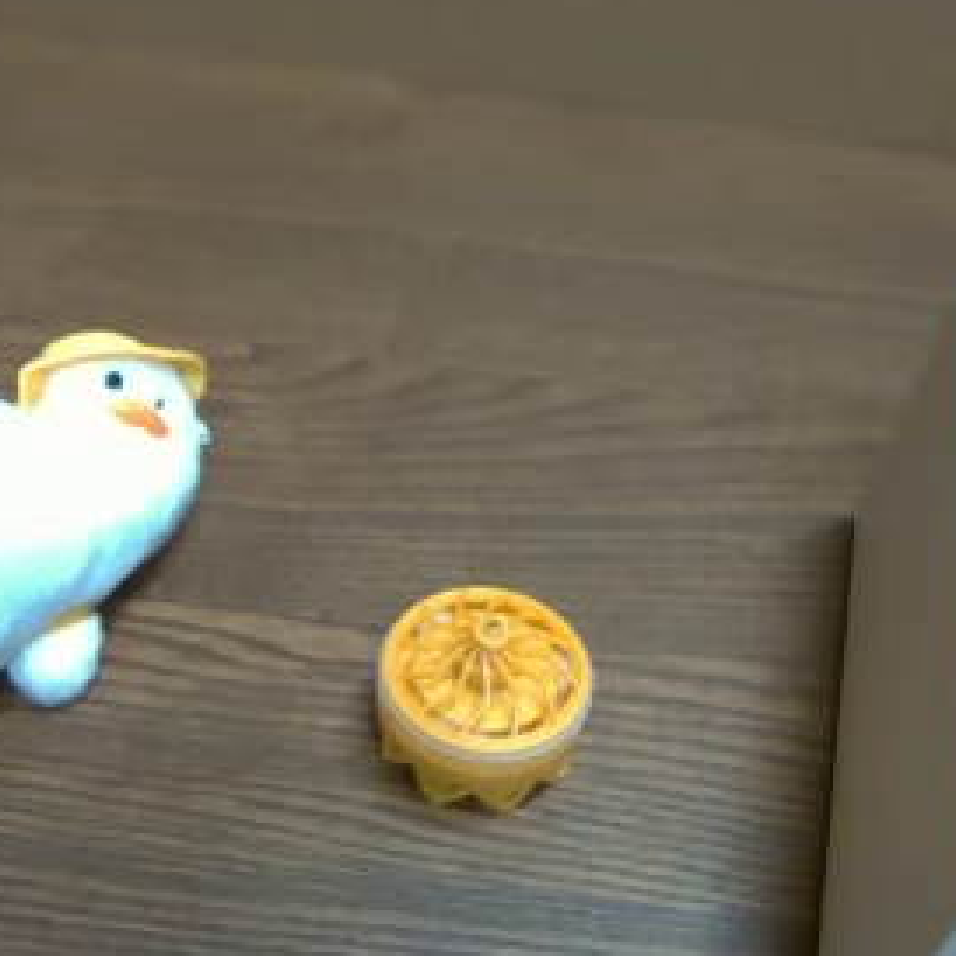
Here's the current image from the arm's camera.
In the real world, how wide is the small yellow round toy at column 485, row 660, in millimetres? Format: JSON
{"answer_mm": 48}
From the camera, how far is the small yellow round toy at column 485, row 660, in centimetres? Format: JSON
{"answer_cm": 27.5}
